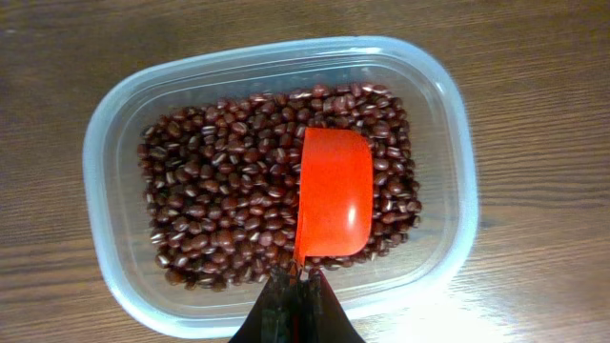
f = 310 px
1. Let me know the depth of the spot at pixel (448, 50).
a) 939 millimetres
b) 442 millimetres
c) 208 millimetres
c)
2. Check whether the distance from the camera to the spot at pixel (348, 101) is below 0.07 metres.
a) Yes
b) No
b)
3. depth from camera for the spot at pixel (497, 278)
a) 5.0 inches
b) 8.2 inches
b)
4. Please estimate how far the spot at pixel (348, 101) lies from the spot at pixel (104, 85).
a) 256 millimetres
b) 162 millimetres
b)
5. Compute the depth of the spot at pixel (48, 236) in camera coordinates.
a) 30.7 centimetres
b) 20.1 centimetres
b)
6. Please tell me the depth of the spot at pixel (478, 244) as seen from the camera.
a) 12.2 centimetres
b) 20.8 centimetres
b)
